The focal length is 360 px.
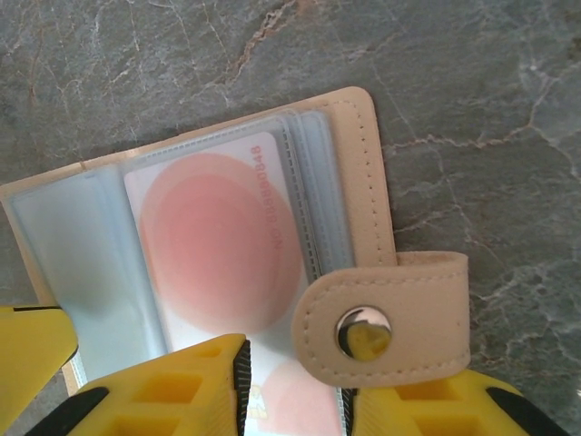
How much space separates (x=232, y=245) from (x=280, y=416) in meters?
0.05

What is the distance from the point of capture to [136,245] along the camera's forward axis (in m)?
0.12

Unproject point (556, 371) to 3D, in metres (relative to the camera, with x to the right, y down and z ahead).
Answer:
(0.058, 0.035, 0.078)

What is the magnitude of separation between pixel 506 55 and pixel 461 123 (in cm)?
1.5

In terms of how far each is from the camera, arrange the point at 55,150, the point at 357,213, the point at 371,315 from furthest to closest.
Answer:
the point at 55,150 > the point at 357,213 > the point at 371,315

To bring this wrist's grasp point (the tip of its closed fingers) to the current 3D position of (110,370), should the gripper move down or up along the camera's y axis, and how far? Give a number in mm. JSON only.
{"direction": "down", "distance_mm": 25}

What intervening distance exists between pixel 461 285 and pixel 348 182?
3.4 centimetres

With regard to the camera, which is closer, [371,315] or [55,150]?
[371,315]

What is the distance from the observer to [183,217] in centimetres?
10.5

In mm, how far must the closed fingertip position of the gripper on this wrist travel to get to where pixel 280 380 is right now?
14

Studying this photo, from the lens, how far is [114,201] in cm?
11.8

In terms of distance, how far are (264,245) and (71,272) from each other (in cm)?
9.1

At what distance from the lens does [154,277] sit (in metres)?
0.12

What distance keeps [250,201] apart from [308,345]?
4.2 cm

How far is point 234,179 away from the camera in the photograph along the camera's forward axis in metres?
0.10

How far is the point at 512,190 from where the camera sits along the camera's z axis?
0.07 meters

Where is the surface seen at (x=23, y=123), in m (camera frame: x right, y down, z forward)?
(-0.113, -0.038, 0.147)

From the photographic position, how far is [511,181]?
7.5 centimetres

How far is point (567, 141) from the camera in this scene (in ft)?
0.23

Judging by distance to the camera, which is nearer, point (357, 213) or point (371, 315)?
point (371, 315)

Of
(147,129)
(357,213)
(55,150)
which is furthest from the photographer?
(55,150)

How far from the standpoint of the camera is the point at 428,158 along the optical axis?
0.08 m

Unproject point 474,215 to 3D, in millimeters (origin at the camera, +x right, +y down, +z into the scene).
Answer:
(41, 0, 80)

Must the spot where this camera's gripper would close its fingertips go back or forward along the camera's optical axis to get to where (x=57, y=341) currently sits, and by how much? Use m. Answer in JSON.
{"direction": "forward", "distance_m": 0.024}

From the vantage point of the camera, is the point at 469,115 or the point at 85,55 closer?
the point at 469,115

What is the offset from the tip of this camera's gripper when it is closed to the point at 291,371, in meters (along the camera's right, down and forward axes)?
(-0.001, 0.008, 0.005)

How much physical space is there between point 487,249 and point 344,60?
0.06 meters
